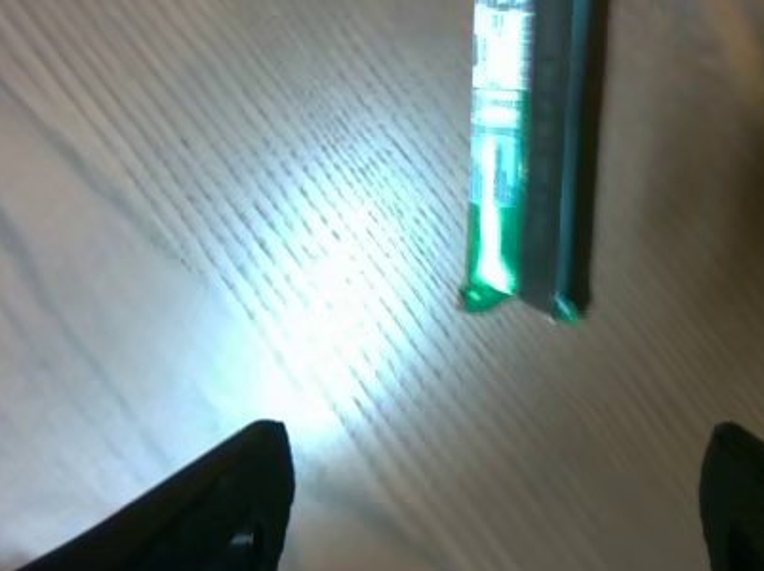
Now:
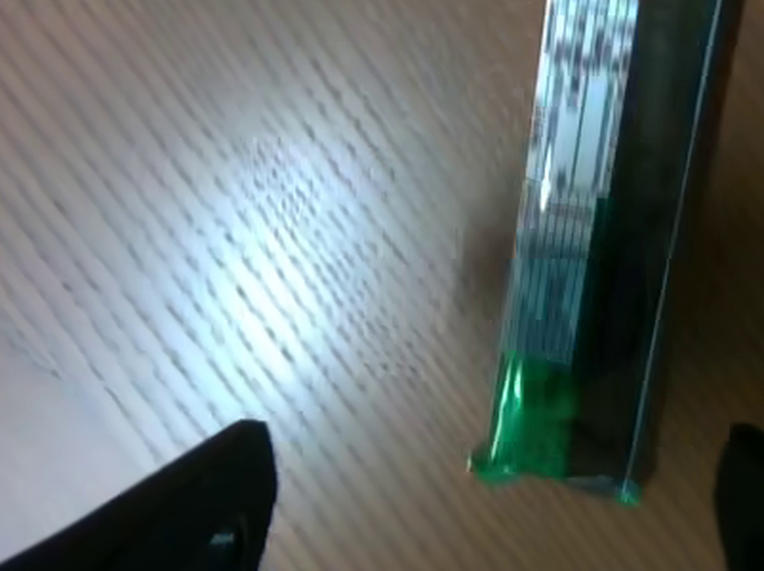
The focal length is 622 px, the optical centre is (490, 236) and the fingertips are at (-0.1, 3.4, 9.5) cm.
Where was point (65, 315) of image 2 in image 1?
[189, 219]
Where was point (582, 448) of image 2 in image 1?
[529, 273]
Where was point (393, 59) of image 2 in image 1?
[392, 23]
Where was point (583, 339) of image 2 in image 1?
[518, 189]
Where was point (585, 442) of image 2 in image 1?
[531, 269]
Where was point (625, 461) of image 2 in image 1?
[556, 278]
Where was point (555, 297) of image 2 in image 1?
[497, 162]
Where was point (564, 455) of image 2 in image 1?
[517, 278]
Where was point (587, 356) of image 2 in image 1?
[522, 202]
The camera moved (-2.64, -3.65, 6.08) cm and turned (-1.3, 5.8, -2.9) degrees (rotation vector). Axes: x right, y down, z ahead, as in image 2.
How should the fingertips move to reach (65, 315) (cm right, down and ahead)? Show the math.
Match in image 1: (189, 219)
Lens distortion: small
Corrected for the turn = (189, 219) rotated by (1.3, -5.8, 2.9) degrees = (108, 186)
Parallax in y = 186 - 315 = -129 px
Pixels from centre = 186 - 236 = -50 px
Depth = (focal length * move down - pixels from centre * move ahead) / parallax = (622 * (-3.65) - (-50) * 6.08) / (-129) = (-2270.3 - (-304)) / (-129) = -1966.3 / (-129) = 15.2 cm
Right of the camera: about -10.5 cm
Down from the camera: about 2.0 cm
Offset = (right, down, depth) - fingertips = (-10.5, 2.0, 15.2) - (-0.1, 3.4, 9.5) = (-10.4, -1.4, 5.7) cm
Would closing now pinch that exact spot? no
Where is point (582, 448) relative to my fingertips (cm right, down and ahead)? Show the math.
Match in image 1: (529, 273)
Lens distortion: small
Corrected for the turn = (529, 273) rotated by (1.3, -5.8, 2.9) degrees = (464, 259)
Parallax in y = 259 - 448 = -189 px
Pixels from centre = 259 - 236 = 23 px
Depth = (focal length * move down - pixels from centre * move ahead) / parallax = (622 * (-3.65) - 23 * 6.08) / (-189) = (-2270.3 - 139.84) / (-189) = -2410.14 / (-189) = 12.8 cm
Right of the camera = (x - centre x) * depth / focal length = (582 - 490) * 12.8 / 622 = 1.9 cm
Down from the camera = (y - centre y) * depth / focal length = (448 - 236) * 12.8 / 622 = 4.4 cm
Offset = (right, down, depth) - fingertips = (1.9, 4.4, 12.8) - (-0.1, 3.4, 9.5) = (2.0, 1.0, 3.3) cm
Would closing now pinch that exact spot? no
